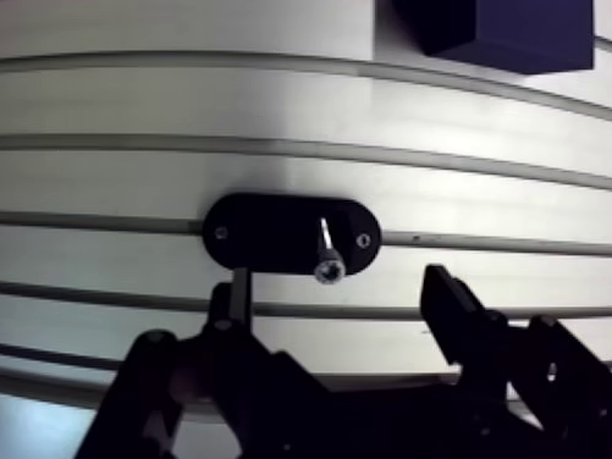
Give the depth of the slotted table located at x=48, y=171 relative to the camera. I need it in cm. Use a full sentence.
The slotted table located at x=48, y=171 lies at roughly 27.0 centimeters from the camera.
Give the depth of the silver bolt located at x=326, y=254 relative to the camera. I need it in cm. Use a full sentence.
The silver bolt located at x=326, y=254 lies at roughly 23.0 centimeters from the camera.
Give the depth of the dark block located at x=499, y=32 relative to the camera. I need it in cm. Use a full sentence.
The dark block located at x=499, y=32 lies at roughly 18.2 centimeters from the camera.
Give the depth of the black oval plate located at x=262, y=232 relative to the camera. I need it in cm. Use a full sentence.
The black oval plate located at x=262, y=232 lies at roughly 26.6 centimeters from the camera.
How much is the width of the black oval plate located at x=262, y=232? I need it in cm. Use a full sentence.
The black oval plate located at x=262, y=232 measures 4.4 centimeters across.
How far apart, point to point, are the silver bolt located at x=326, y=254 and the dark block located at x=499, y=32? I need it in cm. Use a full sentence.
Measured point to point, the silver bolt located at x=326, y=254 and the dark block located at x=499, y=32 are 13.8 centimeters apart.
